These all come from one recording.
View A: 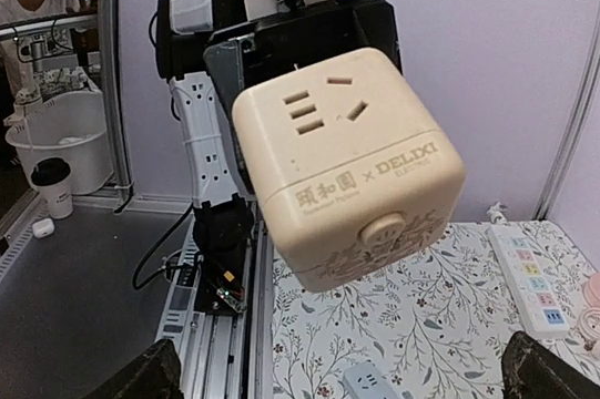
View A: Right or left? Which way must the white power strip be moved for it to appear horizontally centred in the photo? Left.
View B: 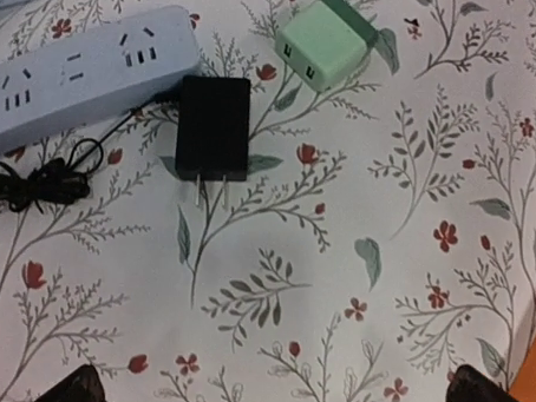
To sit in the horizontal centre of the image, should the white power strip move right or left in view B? Right.
